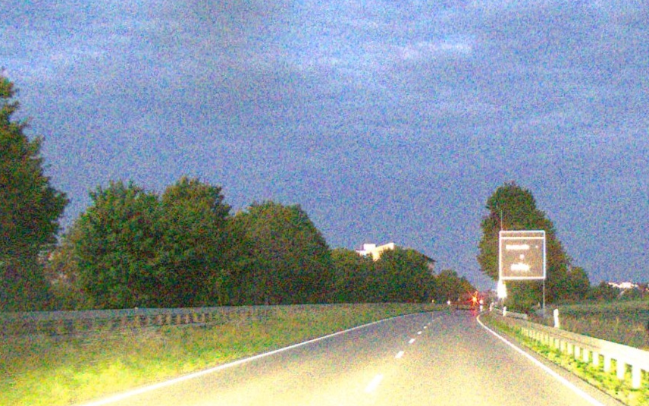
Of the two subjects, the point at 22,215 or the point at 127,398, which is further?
the point at 22,215

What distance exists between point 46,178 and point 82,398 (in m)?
38.5

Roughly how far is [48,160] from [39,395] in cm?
4026

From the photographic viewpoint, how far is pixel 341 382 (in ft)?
71.8

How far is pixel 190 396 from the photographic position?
732 inches

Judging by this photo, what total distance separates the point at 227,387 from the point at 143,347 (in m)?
5.92

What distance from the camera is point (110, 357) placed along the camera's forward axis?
2320 cm

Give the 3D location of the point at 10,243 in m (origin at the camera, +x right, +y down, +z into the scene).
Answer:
(-14.32, 1.86, 58.79)

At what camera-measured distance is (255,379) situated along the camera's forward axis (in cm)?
2290

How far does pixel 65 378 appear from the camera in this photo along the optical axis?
19443 mm

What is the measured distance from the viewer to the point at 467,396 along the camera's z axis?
19.0m

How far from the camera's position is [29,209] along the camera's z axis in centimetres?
5788

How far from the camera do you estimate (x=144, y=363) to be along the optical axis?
79.0 feet

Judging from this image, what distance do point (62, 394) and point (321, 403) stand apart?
3571mm

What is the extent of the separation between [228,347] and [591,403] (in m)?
14.9

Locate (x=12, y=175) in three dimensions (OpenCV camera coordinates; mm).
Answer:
(-13276, -1044, 54964)

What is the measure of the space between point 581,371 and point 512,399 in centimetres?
767

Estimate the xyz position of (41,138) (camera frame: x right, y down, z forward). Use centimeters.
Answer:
(-1206, -257, 5502)

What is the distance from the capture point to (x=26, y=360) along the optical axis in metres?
18.6
